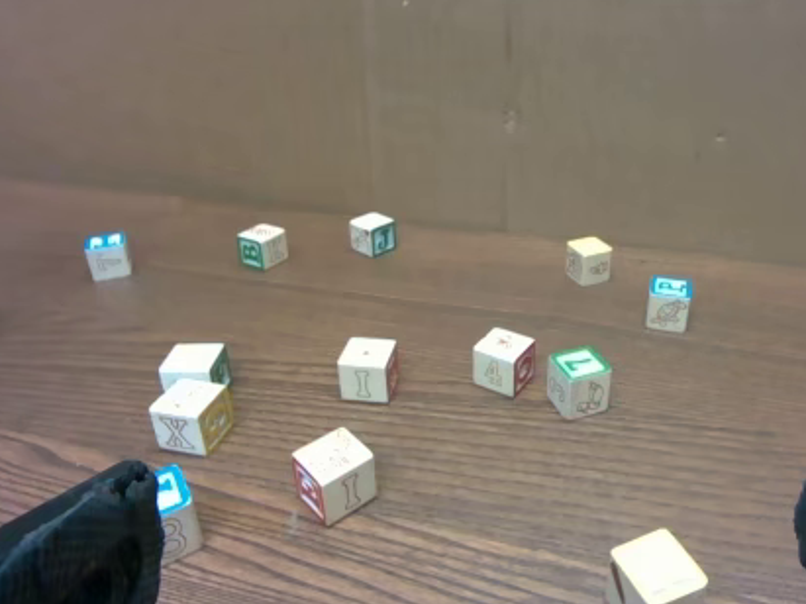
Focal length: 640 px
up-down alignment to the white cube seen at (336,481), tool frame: down 15 cm
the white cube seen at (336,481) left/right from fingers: left 8 cm
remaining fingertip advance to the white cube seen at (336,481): 16 cm
